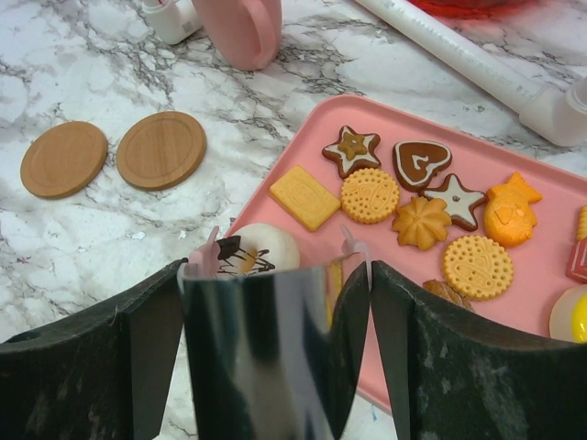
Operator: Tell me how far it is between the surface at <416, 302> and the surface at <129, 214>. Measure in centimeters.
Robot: Somewhere around 30.3 cm.
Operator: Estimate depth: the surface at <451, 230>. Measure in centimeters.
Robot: It's 27.8 cm away.
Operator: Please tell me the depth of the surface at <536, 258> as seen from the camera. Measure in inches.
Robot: Depth: 10.3 in.
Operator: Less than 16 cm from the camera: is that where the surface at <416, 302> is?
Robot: yes
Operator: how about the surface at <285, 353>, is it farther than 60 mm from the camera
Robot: yes
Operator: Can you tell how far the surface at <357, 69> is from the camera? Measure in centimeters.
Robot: 36.3 cm from the camera.
